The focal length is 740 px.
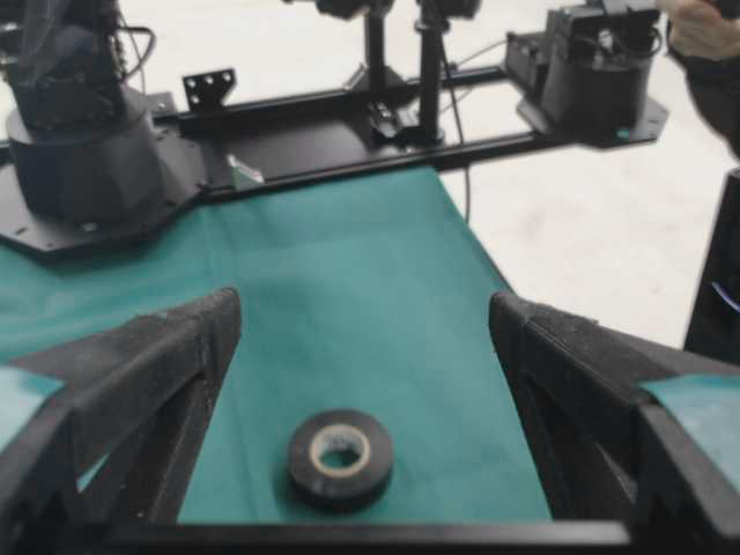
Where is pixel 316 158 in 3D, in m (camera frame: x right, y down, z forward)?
(-0.047, -0.123, 0.801)

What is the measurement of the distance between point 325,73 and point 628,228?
1.424 meters

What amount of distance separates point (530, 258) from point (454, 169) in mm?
1337

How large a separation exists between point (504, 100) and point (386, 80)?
0.181 m

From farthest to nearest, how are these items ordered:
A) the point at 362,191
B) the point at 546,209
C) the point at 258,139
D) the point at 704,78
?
the point at 546,209, the point at 258,139, the point at 362,191, the point at 704,78

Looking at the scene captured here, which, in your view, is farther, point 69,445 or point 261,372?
point 261,372

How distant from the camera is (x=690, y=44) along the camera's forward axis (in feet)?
1.960

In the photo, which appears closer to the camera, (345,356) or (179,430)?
(179,430)

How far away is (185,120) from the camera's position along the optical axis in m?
0.849

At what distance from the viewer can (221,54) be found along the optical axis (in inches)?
124.91

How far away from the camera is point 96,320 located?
595mm

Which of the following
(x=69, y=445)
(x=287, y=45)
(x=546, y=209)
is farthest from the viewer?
(x=287, y=45)

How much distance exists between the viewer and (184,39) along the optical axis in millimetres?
3320

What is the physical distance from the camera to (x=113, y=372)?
10.5 centimetres

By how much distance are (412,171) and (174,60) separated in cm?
256.8

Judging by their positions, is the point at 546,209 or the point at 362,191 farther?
the point at 546,209

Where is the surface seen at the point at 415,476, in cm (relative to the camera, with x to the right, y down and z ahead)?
(3.6, 13.1, 47.1)

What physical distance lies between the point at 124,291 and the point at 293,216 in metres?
0.175

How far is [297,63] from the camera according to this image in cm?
309.6

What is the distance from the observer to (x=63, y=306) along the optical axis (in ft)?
1.998

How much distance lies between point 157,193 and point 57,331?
177 millimetres

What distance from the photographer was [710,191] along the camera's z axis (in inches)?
90.10

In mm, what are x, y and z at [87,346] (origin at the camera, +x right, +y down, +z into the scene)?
(-43, 12, 117)
